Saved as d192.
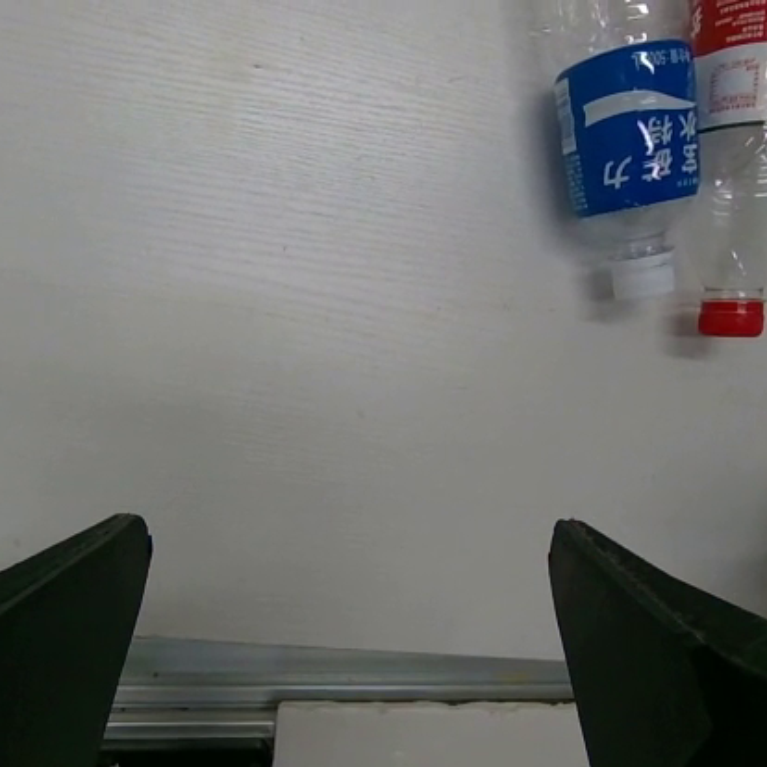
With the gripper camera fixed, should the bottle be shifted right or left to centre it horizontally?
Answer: Left.
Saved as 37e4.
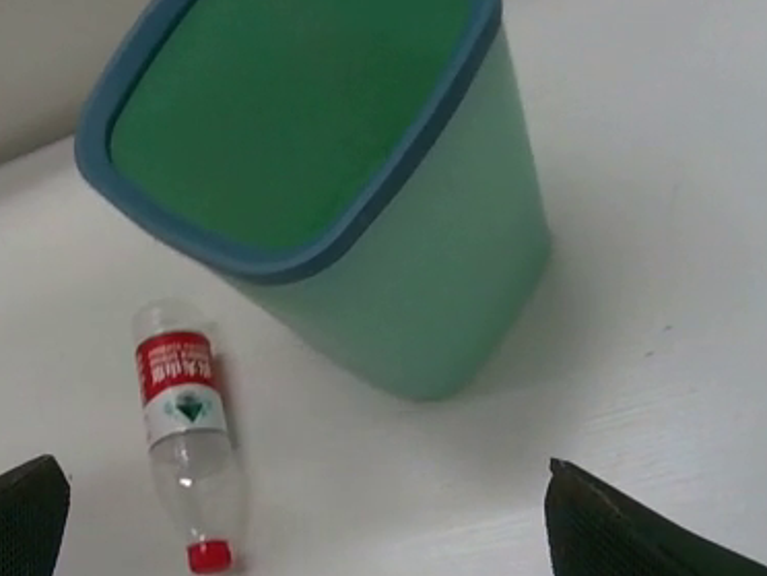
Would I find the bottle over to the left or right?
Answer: Left.
